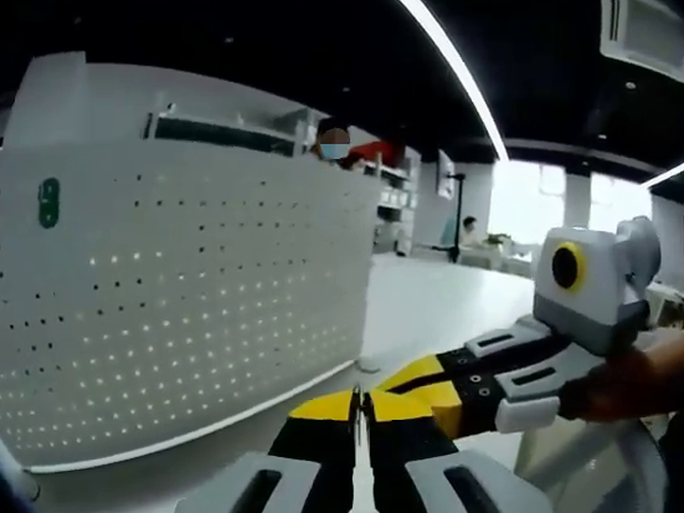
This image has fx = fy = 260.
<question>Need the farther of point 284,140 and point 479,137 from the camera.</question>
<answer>Point 479,137</answer>
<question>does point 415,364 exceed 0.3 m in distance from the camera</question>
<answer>No</answer>
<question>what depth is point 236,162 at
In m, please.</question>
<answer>0.28 m</answer>
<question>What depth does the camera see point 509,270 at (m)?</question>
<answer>2.74 m</answer>
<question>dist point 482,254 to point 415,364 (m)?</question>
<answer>3.36 m</answer>
